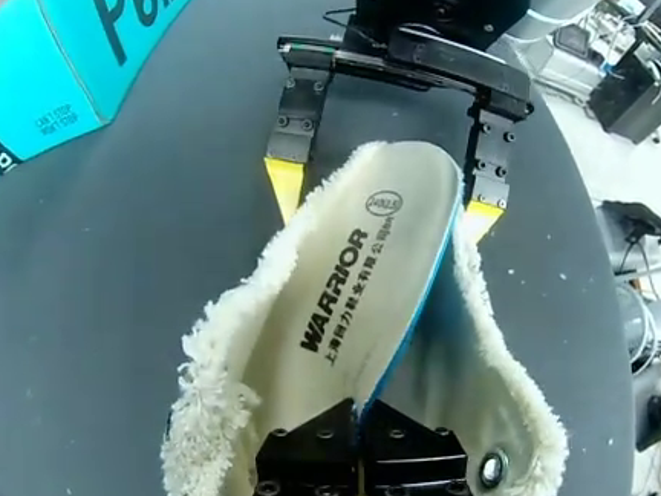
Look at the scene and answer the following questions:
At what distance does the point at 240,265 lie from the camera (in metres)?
0.17

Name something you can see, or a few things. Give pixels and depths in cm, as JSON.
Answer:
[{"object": "white insole", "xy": [351, 279], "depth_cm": 12.3}]

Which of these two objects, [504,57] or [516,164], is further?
[504,57]

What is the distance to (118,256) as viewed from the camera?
0.548ft

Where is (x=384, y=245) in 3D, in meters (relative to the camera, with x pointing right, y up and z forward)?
(0.021, 0.001, 0.126)

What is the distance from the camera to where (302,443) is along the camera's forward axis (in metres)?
0.07

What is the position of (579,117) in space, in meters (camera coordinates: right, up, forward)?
(1.466, 0.860, 1.418)

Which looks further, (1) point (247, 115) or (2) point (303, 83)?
(1) point (247, 115)

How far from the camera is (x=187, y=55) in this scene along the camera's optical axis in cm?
24.5

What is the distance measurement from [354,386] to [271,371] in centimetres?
3.1

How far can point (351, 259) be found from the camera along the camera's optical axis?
12.7 cm

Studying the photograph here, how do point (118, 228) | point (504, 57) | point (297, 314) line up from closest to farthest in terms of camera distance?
point (297, 314) < point (118, 228) < point (504, 57)

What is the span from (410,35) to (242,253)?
140mm

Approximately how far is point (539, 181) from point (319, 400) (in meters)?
0.22

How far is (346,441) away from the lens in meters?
0.07

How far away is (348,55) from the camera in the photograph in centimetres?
13.9

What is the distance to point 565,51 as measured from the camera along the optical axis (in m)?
1.16

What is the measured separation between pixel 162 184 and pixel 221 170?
0.132ft
